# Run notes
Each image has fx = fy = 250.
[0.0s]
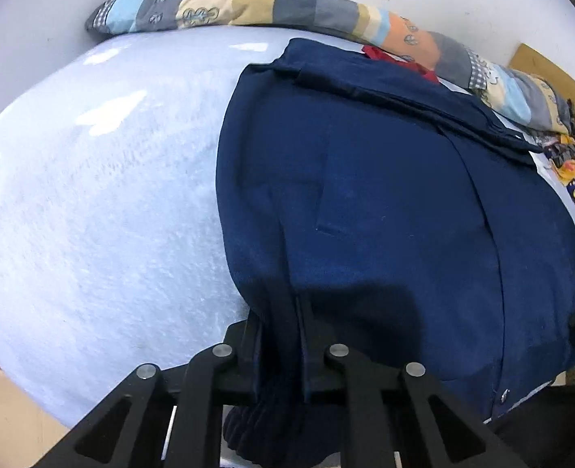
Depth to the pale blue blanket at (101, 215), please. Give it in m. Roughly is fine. 0.13 m
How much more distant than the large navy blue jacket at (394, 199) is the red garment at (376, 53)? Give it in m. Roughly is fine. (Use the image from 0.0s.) 0.24 m
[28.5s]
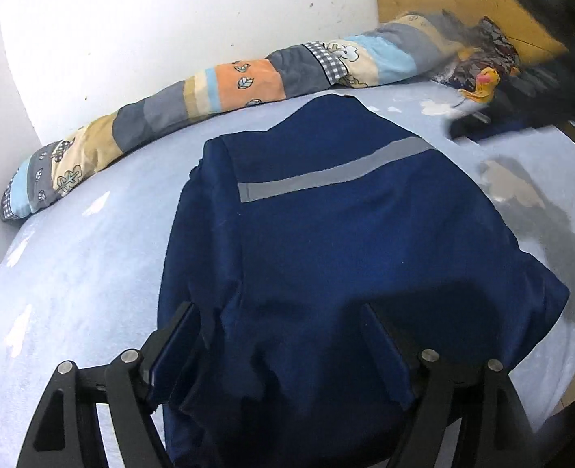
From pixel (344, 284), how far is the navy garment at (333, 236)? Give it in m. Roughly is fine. 0.03 m
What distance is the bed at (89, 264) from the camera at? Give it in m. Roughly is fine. 0.25 m
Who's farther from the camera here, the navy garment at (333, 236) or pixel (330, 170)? Pixel (330, 170)
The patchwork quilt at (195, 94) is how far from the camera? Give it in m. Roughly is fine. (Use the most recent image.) 0.53 m
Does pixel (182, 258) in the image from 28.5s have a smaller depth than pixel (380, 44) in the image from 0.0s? Yes
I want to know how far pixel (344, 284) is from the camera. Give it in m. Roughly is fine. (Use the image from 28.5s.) 0.13 m
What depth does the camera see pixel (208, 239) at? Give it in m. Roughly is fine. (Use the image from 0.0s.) 0.14 m
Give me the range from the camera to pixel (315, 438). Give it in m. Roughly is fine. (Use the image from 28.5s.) 0.08 m
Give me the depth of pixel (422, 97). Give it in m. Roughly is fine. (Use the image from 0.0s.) 0.27 m
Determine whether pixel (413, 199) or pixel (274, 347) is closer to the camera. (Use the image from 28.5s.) Pixel (274, 347)
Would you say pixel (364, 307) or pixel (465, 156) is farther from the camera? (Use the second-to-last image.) Pixel (465, 156)
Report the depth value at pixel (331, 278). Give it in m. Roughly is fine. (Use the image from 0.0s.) 0.12 m
